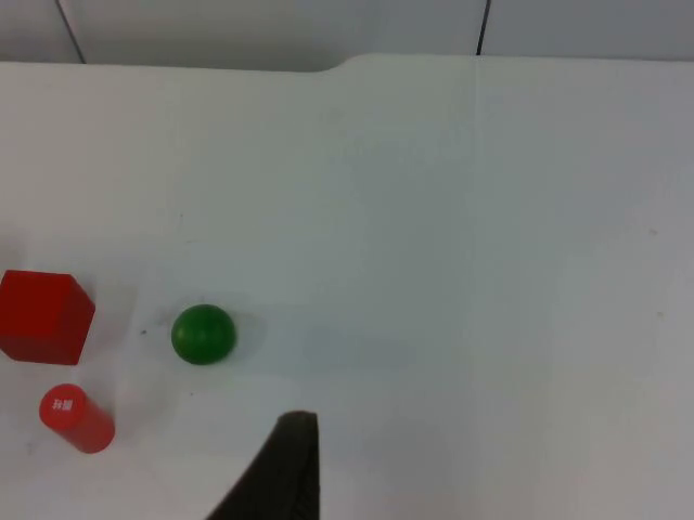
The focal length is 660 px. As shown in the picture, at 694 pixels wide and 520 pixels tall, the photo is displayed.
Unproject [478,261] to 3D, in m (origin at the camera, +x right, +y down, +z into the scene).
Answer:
(0.106, -0.013, 0.526)

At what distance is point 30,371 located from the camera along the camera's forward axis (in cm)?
48.0

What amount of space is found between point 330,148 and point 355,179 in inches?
1.60

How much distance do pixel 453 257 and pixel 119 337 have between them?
0.866 feet

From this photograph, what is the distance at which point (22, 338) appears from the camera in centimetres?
44.3

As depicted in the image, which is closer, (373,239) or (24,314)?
(24,314)

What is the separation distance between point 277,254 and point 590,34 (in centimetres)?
36.5

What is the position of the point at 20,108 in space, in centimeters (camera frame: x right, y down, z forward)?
(-29.9, -15.6, 61.3)

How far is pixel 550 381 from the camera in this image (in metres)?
0.473

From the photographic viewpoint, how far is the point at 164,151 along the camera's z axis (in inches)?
23.11

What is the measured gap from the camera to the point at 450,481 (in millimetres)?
438

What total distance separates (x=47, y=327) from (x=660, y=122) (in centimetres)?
53.7

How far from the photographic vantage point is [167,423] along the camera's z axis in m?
0.460

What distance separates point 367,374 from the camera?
0.477 m

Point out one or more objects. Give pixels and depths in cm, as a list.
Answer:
- red cylinder [76, 418]: 40.1 cm
- small green ball [203, 335]: 45.5 cm
- red cube [43, 316]: 44.7 cm

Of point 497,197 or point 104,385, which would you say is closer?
point 104,385

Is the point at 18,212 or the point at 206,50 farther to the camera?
the point at 206,50

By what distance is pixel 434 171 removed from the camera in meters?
0.575
